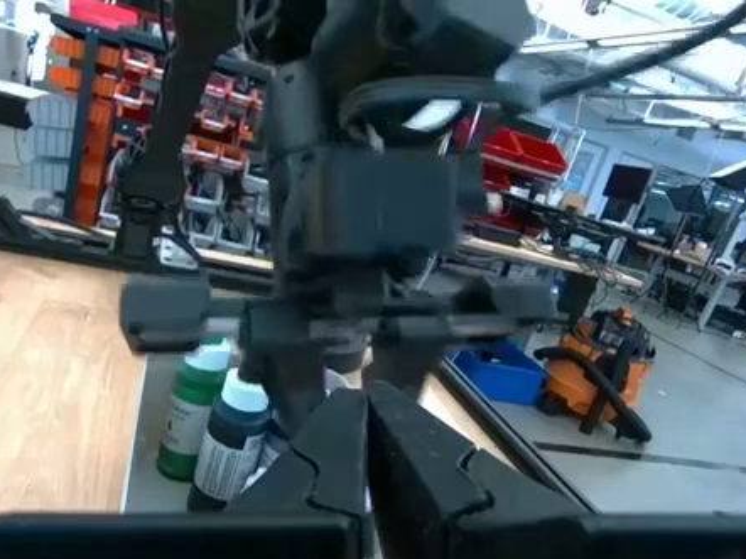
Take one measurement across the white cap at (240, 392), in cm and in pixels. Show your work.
Physical size ≈ 2.8 cm
Opposite edges: (225, 381), (264, 410)
Size in pixels = √((264 - 225)² + (410 - 381)²) = 49 px
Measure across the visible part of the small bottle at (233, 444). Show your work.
Physical size ≈ 3.3 cm
Opposite edges: (205, 437), (261, 452)
Size in pixels = √((261 - 205)² + (452 - 437)²) = 58 px
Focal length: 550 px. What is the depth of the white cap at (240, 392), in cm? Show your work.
Depth = focal length × physical size / size in pixels = 550 × 2.8 / 49 = 31.4 cm
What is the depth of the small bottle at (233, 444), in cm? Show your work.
Depth = focal length × physical size / size in pixels = 550 × 3.3 / 58 = 31.3 cm
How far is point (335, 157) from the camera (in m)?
0.189
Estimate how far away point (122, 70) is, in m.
2.110
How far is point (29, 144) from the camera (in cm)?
235.9
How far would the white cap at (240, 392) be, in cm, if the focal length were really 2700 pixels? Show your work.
Depth = focal length × physical size / size in pixels = 2700 × 2.8 / 49 = 154.3 cm
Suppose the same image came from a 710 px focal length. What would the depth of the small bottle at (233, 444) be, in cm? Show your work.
Depth = focal length × physical size / size in pixels = 710 × 3.3 / 58 = 40.4 cm
